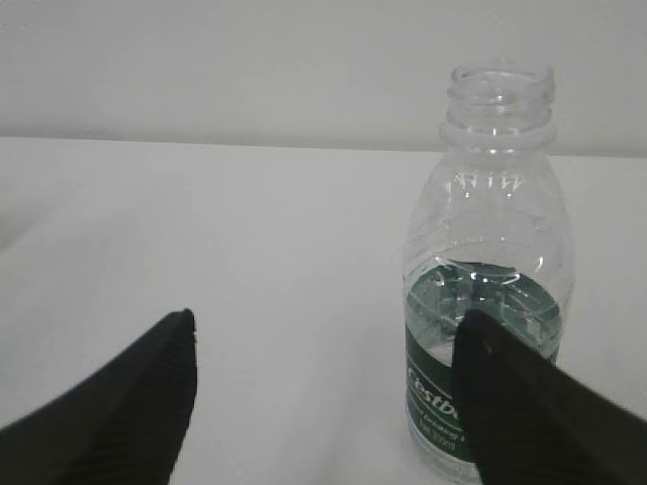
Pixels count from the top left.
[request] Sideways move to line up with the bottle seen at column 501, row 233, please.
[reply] 13.4 centimetres right
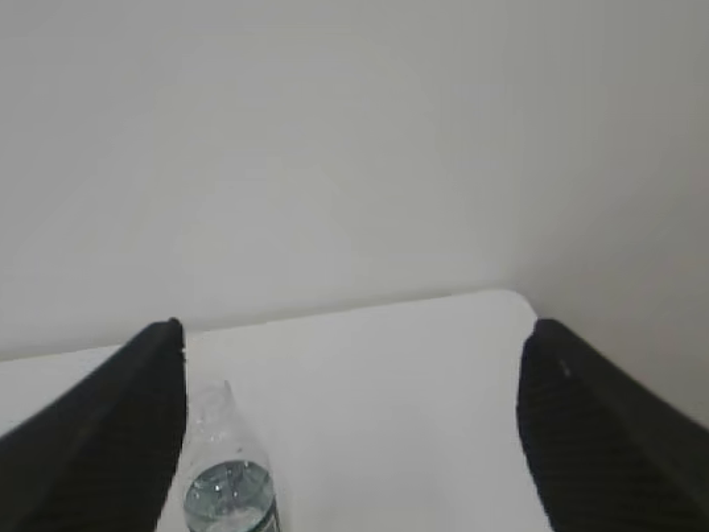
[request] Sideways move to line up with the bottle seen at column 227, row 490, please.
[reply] 6.9 centimetres left
